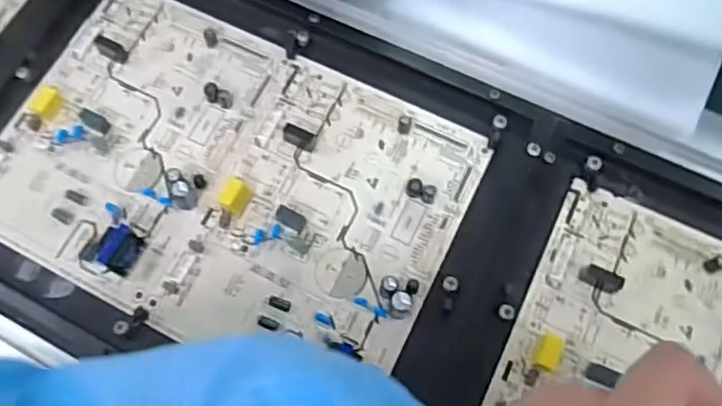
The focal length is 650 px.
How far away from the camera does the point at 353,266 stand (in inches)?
15.36

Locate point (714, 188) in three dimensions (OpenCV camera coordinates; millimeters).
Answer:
(215, -9, 416)

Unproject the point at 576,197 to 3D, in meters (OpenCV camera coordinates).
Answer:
(0.132, -0.004, 0.412)

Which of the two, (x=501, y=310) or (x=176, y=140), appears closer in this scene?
(x=501, y=310)

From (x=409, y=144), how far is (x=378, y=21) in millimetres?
89

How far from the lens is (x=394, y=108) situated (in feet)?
1.39

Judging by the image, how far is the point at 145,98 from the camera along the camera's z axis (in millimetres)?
421

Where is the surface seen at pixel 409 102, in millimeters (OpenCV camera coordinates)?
(31, -66, 426)

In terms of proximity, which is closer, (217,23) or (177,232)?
(177,232)

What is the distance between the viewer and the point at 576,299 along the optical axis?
0.39 m

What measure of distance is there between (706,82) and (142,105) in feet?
1.16

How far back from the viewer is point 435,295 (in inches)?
15.07

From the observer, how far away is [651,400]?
22.9 centimetres

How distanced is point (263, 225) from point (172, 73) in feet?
0.41

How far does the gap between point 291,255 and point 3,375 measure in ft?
0.55

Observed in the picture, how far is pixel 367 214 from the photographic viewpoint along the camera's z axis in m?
0.40

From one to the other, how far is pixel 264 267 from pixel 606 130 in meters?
0.23

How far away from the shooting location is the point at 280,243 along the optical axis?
0.39m

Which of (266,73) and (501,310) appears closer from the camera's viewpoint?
(501,310)

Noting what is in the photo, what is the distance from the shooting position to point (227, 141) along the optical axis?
1.353 ft

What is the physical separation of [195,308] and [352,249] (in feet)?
0.33
